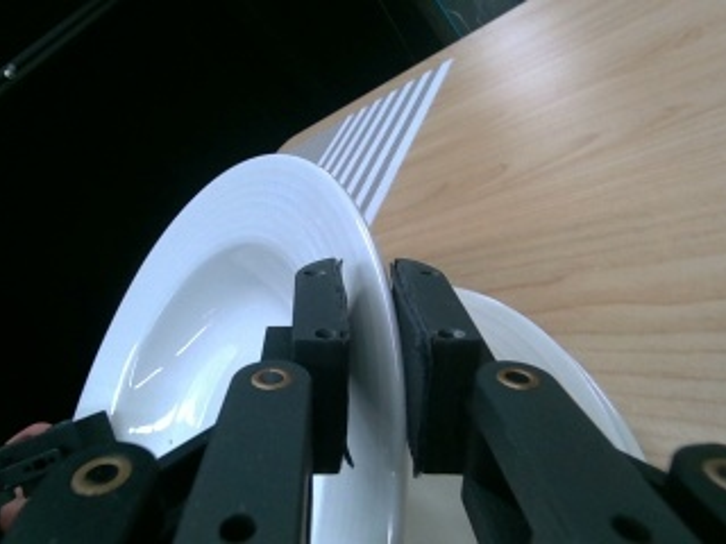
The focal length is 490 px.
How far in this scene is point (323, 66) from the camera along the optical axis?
1.363 m

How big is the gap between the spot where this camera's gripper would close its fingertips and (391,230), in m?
0.223

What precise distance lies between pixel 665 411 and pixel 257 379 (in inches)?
5.31

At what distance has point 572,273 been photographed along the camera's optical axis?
0.688ft

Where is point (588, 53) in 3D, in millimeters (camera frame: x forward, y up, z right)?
(320, 138, 141)

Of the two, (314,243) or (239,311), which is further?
(239,311)

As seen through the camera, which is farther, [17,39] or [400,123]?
[17,39]

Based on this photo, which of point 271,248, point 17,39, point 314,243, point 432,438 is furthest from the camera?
point 17,39

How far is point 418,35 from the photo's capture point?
131.6 cm

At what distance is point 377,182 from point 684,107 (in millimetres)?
212

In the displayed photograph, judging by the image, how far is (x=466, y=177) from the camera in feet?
1.033

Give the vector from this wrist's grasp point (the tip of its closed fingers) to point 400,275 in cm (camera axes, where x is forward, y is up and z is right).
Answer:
(-1.4, 0.6, 0.7)

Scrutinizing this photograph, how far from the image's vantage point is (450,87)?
0.435m

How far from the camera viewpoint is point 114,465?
56mm

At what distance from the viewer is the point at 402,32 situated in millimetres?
1297

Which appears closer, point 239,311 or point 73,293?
point 239,311

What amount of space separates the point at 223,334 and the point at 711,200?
19.5cm

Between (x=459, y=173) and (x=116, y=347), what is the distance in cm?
22.7

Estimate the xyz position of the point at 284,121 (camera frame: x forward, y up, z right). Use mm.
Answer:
(1342, 415, -217)

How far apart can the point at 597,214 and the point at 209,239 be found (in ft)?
0.549

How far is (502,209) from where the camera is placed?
268 mm

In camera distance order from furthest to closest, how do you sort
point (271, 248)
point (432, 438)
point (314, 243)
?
1. point (271, 248)
2. point (314, 243)
3. point (432, 438)

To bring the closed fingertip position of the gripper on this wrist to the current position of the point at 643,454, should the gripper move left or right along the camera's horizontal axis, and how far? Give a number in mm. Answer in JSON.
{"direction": "right", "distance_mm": 80}

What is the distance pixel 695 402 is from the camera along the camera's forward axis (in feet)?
0.489

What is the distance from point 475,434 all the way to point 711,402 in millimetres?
110

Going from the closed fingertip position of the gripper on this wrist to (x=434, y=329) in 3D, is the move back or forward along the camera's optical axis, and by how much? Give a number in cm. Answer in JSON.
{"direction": "back", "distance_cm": 3.5}

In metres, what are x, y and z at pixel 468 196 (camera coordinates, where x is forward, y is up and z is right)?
(0.299, 0.045, 0.062)
